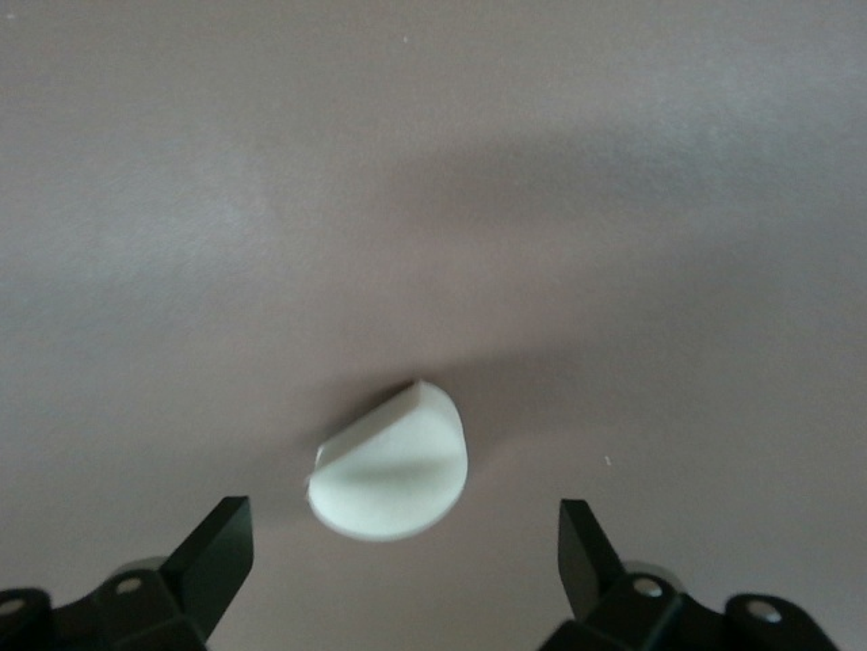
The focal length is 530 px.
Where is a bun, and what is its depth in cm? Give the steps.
Position in the image: (389, 475)
Edge pixels: (321, 521), (462, 427)
Size in the image = sqrt((462 - 321)^2 + (521 - 427)^2) = 169 px
Physical size: about 6.6 cm
Distance = focal length * physical size / size in the image = 530 * 6.6 / 169 = 20.7 cm
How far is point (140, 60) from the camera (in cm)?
18.9
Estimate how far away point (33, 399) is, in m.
0.217
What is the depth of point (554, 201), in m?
0.210
